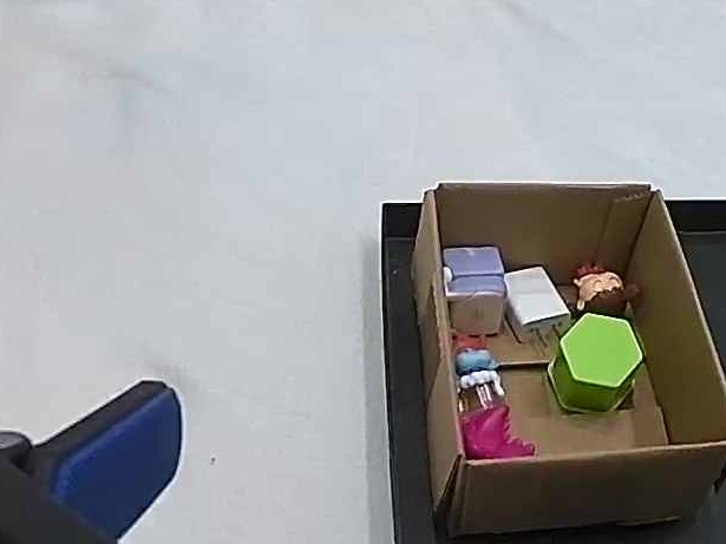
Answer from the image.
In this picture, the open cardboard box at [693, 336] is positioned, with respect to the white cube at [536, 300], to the right.
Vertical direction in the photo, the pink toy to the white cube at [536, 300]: up.
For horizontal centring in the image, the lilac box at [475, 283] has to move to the left.
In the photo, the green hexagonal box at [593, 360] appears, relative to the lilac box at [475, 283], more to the right.
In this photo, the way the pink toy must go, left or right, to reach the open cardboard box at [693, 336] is right.
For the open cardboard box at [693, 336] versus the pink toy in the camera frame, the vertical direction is up.
